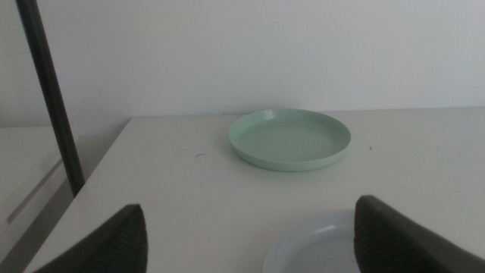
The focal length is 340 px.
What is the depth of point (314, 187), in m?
0.434
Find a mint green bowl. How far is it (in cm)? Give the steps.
Pixel: (286, 139)
Opposite edges: (229, 140), (349, 140)
Apparent size = 349 − 229 = 120 px
Physical size ≈ 18.3 cm
Distance = focal length × physical size ÷ apparent size = 340 × 18.3 ÷ 120 = 51.9 cm
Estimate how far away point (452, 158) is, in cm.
49.2
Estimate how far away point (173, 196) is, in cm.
42.4
